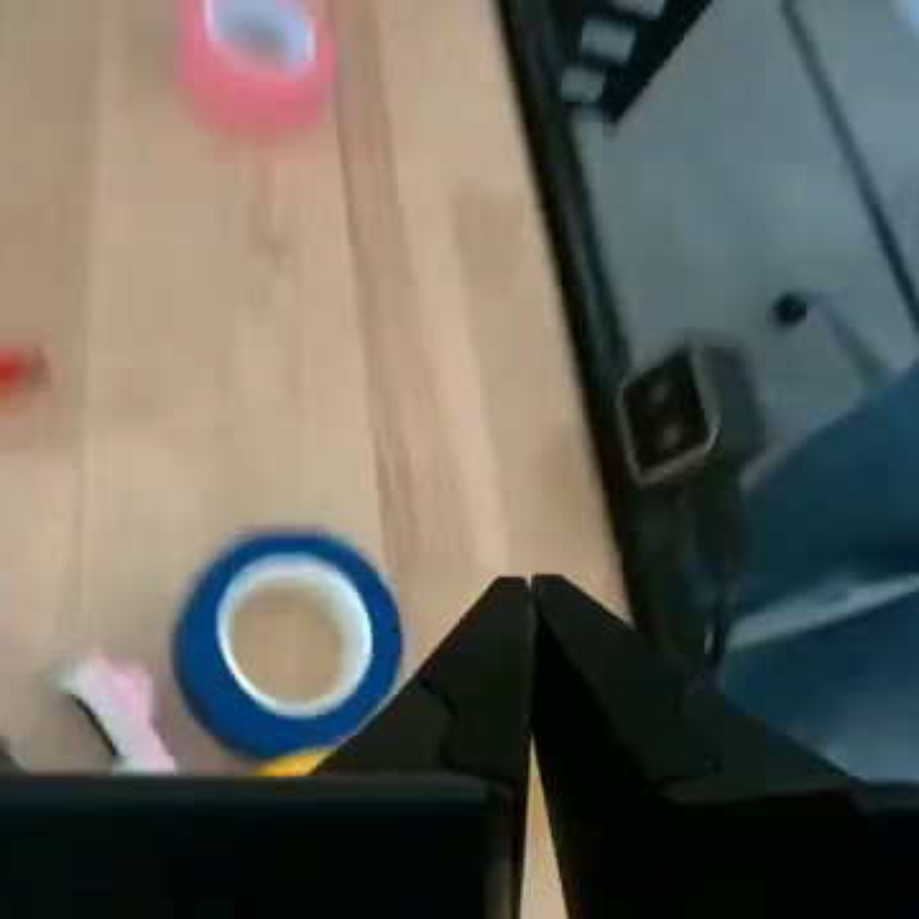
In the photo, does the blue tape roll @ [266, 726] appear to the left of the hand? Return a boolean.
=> true
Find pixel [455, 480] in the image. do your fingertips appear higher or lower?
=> lower
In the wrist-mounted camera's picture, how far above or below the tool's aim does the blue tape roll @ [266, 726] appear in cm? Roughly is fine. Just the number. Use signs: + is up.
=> -9
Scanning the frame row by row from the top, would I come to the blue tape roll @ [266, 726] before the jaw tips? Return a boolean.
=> false
